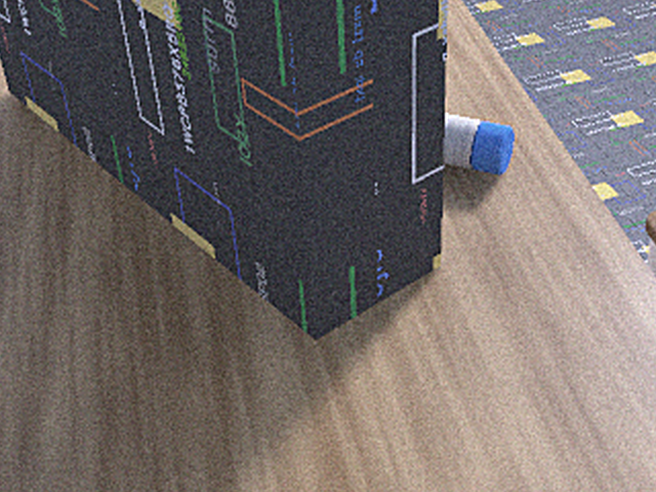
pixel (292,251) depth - 0.308 m
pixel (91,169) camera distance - 0.405 m
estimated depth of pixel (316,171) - 0.287 m
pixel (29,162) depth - 0.411 m
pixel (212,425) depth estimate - 0.298 m
